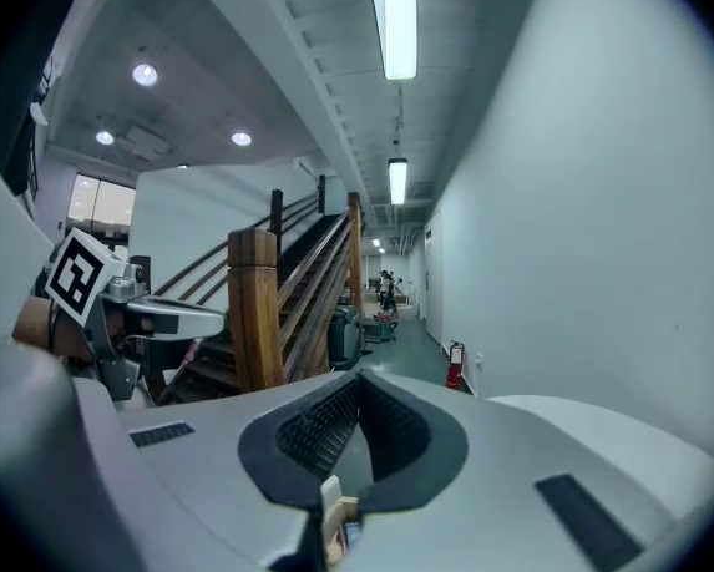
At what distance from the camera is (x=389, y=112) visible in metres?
1.41

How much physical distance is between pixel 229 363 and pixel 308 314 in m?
1.00

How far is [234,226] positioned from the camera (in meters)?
2.33

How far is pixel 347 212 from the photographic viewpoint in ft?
8.03

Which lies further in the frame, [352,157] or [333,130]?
[352,157]

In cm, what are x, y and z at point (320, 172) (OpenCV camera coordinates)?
(-106.7, -330.7, 495.6)

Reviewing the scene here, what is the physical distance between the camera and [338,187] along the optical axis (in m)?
5.27

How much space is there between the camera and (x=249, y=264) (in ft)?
2.34

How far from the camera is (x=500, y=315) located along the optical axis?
105.9cm

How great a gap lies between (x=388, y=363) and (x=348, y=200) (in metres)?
2.50

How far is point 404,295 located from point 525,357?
15.284ft

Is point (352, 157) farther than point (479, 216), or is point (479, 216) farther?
point (352, 157)

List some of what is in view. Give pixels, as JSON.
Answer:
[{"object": "drawer", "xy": [332, 506]}]

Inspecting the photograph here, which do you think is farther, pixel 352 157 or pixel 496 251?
pixel 352 157

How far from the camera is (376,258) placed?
556.6 centimetres

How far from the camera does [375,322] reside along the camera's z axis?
3180 mm

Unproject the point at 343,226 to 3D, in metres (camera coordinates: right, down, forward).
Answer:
(-0.203, -0.878, 2.690)

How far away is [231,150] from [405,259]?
15.707 ft
